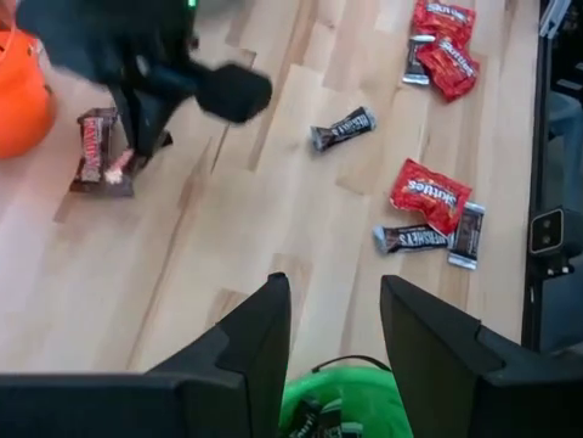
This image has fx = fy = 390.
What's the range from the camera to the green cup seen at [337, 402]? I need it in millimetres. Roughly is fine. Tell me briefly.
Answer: Roughly 331 millimetres.
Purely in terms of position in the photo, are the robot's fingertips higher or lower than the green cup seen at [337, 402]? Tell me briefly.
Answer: In the photo, the robot's fingertips appear higher than the green cup seen at [337, 402].
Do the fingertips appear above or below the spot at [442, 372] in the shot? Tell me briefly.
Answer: In the shot, the fingertips are above the spot at [442, 372].
